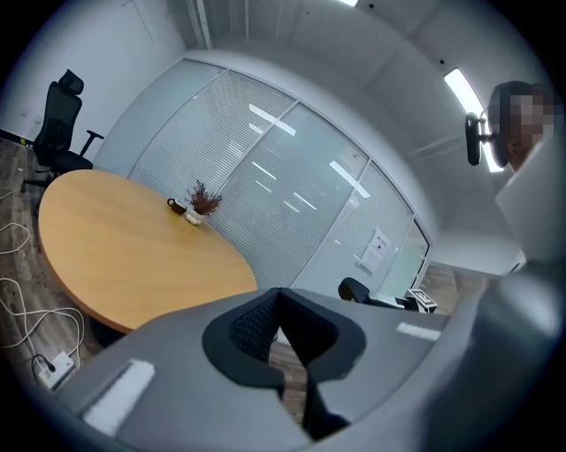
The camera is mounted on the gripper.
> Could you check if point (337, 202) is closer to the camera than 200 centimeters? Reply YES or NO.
YES
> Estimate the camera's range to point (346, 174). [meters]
About 1.041 meters
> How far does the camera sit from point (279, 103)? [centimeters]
About 97.0 centimeters
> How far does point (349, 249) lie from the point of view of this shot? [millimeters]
About 1067 millimeters
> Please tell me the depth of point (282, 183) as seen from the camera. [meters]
About 1.008 meters
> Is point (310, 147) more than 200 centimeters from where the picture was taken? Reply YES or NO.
NO
